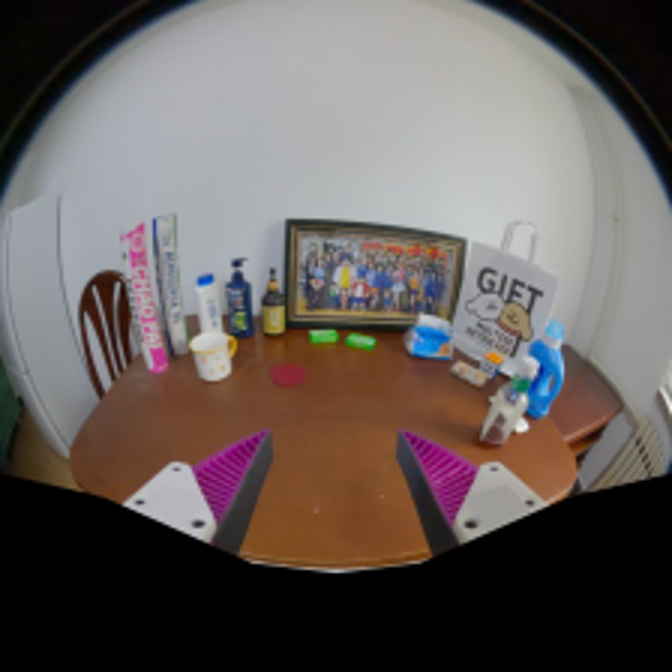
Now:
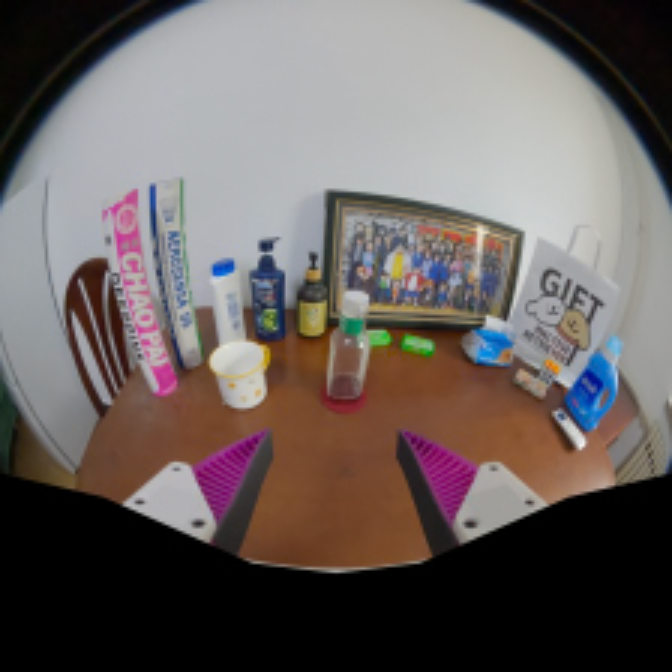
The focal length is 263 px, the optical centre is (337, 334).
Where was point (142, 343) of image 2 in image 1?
[144, 330]
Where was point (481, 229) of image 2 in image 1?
[423, 241]
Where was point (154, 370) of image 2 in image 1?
[151, 351]
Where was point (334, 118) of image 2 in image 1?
[292, 157]
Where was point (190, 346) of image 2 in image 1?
[179, 338]
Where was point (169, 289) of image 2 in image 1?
[165, 293]
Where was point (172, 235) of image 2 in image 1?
[168, 254]
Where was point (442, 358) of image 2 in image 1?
[384, 352]
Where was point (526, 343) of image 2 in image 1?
[469, 338]
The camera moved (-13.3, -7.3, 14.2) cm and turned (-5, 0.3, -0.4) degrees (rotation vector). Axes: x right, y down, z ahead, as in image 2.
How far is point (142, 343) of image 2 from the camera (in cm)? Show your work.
Same point in image 1: (144, 330)
Lens distortion: too large to triangulate
Estimated depth ≈ 35.2 cm
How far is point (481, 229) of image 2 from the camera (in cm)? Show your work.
Same point in image 1: (423, 241)
Lens distortion: too large to triangulate
Estimated depth ≈ 61.7 cm
